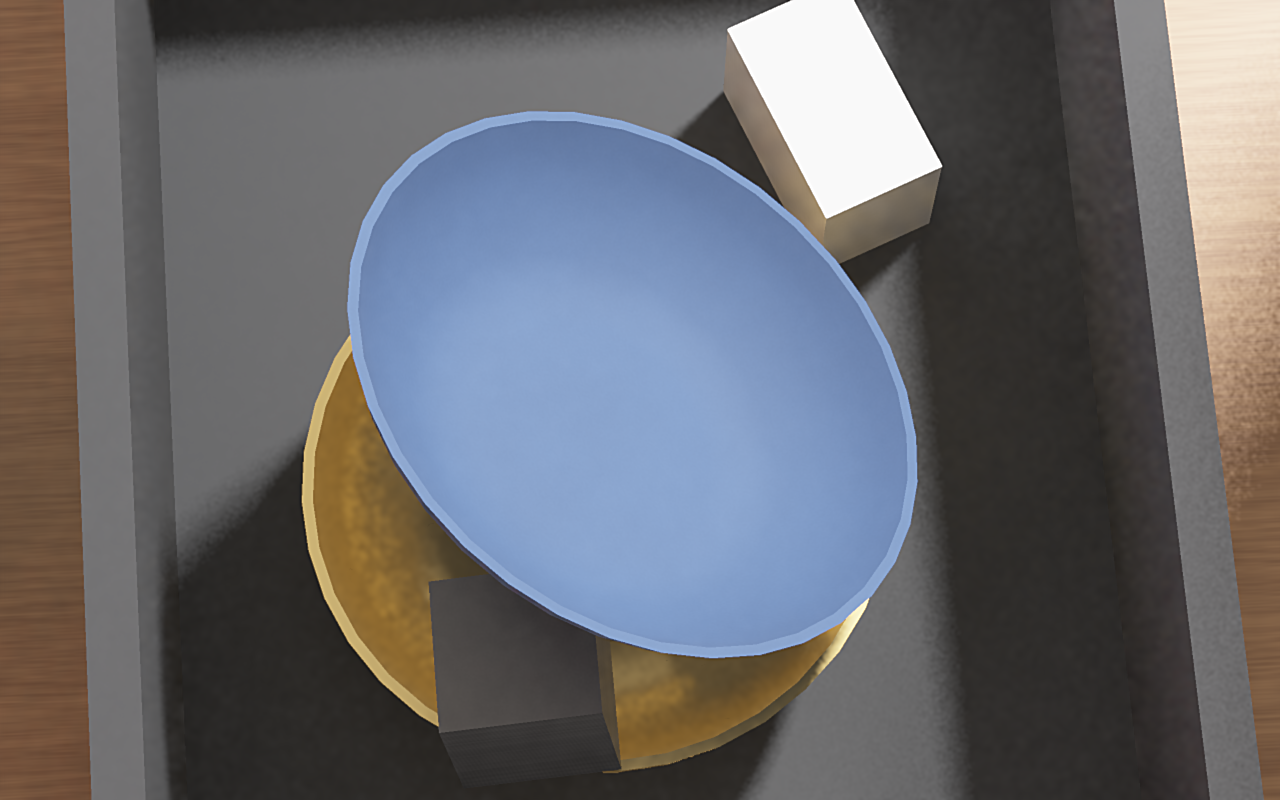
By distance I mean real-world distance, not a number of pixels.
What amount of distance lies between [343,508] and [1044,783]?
0.707ft

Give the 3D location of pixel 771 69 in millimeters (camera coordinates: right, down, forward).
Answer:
(38, -96, 1163)

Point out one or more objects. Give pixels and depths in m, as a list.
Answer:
- block [830,125]: 1.157 m
- cube [518,687]: 1.051 m

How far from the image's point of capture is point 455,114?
1.209 m

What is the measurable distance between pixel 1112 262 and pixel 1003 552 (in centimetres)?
9.6

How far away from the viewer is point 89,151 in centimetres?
107.9

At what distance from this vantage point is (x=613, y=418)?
108.9cm

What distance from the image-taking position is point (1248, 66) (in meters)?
1.219

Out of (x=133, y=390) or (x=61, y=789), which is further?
(x=61, y=789)

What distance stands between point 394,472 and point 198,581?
0.066m

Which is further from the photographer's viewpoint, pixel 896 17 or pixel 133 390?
pixel 896 17

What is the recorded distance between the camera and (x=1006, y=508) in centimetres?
117.3

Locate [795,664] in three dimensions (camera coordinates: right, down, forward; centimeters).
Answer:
(4.4, 7.4, 112.2)

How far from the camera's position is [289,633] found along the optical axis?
116.0 cm

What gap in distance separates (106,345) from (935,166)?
0.820 feet

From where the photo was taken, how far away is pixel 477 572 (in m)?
1.161

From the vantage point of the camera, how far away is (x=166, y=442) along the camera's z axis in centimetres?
115.8
